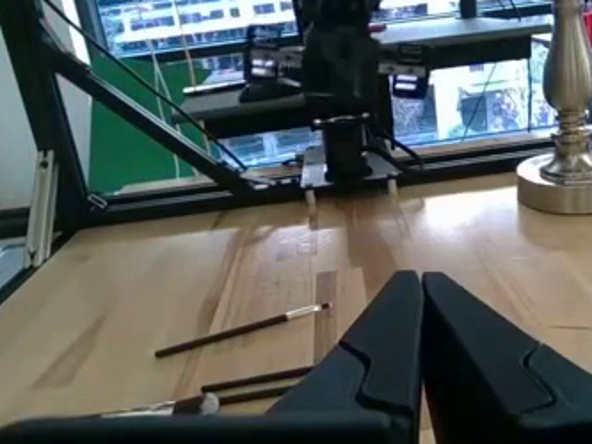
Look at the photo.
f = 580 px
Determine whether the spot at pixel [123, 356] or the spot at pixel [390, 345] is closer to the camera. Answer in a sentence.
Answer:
It looks like the spot at pixel [390, 345] is nearer.
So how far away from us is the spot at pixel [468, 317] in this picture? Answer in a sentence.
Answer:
Its depth is about 8.3 centimetres.
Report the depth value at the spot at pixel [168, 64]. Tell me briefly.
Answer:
About 365.5 centimetres from the camera.
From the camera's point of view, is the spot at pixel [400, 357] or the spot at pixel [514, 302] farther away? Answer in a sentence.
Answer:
It's the spot at pixel [514, 302].
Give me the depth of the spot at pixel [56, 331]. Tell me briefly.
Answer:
Depth: 54.2 centimetres.
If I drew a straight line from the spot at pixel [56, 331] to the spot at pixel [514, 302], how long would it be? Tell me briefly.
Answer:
roughly 39.6 centimetres
